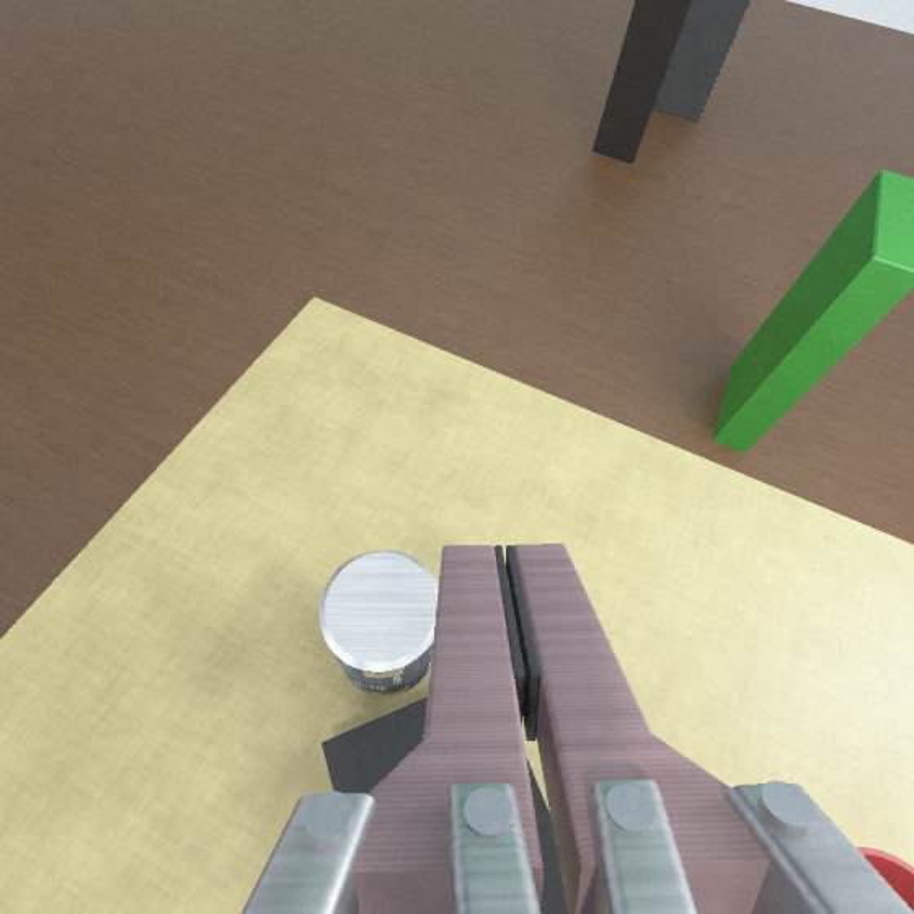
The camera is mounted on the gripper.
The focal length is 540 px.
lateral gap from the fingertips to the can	Left: 5.0cm.
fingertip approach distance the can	17.1cm.
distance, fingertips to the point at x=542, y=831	29.8cm.
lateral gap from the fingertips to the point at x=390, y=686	Left: 4.8cm.
